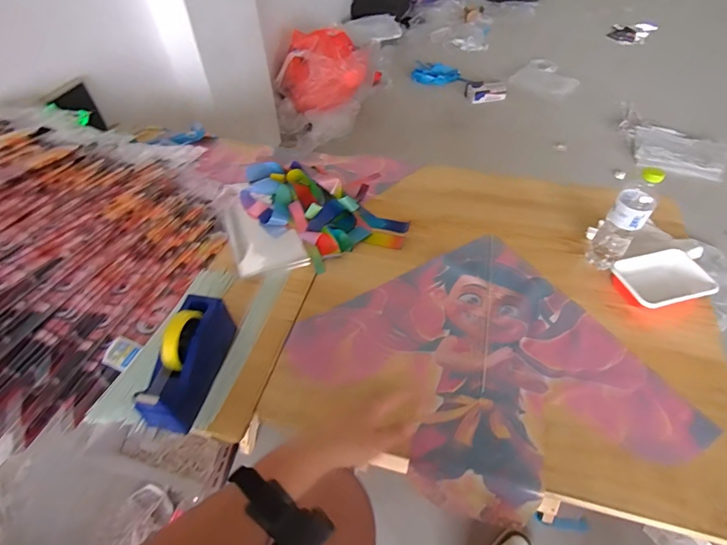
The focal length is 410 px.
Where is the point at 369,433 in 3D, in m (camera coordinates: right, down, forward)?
(0.006, 0.187, 0.477)

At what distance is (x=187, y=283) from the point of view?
0.830 m

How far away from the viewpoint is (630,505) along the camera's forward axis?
0.565 m

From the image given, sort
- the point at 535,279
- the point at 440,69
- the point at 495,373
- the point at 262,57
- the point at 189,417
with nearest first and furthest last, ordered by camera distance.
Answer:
1. the point at 189,417
2. the point at 495,373
3. the point at 535,279
4. the point at 262,57
5. the point at 440,69

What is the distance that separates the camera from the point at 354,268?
86.6 cm

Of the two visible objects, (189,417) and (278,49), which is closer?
(189,417)

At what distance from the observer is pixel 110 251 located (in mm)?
774

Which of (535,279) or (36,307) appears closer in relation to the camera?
(36,307)

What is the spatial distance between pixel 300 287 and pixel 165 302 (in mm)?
259

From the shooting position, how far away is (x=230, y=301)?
2.645 ft

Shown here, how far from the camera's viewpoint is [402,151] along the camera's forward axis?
2.109 metres

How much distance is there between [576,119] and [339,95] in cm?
122.3

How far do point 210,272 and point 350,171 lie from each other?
429 mm

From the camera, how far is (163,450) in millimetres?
726

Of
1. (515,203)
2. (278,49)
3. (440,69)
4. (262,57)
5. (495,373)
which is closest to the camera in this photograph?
(495,373)

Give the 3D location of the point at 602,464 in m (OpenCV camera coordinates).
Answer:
(0.357, 0.288, 0.616)

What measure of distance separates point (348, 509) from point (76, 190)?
73.8 cm

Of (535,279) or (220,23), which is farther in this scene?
(220,23)

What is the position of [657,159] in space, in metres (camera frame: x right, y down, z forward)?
(1.283, -0.495, 1.796)

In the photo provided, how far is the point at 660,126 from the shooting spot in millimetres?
2005

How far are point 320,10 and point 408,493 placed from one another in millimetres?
2427

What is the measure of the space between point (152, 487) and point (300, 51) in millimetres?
1835

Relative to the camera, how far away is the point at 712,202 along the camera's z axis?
1765mm
